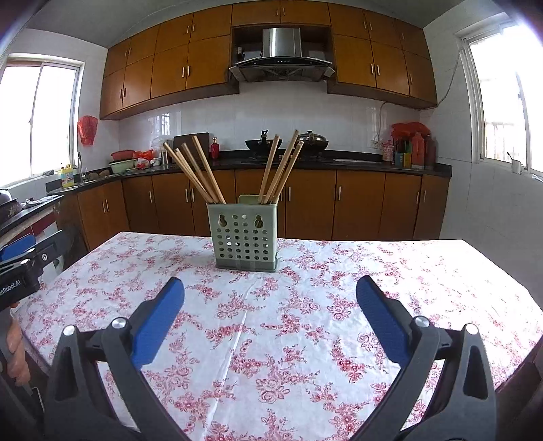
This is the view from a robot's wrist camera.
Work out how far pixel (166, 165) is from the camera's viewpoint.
1.77 meters.
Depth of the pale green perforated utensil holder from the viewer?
0.39 meters.
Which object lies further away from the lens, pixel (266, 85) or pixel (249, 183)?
Pixel (266, 85).
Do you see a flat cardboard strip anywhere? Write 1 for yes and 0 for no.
0
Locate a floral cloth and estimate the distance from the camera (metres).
(305, 305), 0.31 meters
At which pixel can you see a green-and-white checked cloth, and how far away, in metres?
Can't see any green-and-white checked cloth.
